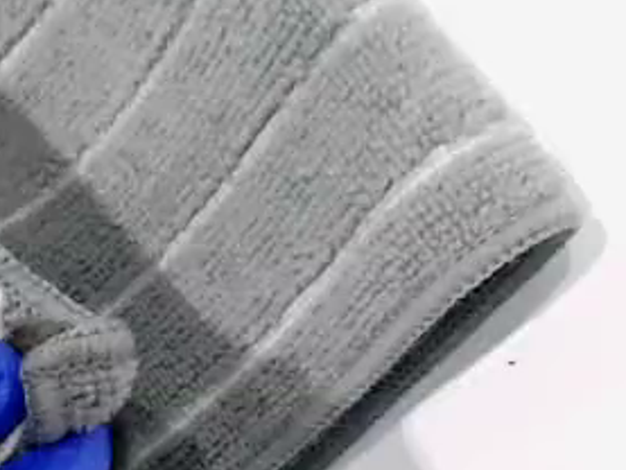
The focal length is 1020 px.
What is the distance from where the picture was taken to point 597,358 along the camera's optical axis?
0.554 ft

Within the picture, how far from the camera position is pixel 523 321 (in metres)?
0.169

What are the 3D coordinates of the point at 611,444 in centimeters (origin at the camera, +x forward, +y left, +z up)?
(17.0, -4.7, -3.4)

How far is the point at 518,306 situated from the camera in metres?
0.171

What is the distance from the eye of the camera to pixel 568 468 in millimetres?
172

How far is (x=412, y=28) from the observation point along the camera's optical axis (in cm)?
16.2

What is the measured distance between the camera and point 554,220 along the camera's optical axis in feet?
0.506

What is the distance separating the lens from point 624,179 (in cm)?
16.4

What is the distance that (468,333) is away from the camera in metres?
0.174

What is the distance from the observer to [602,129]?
164mm
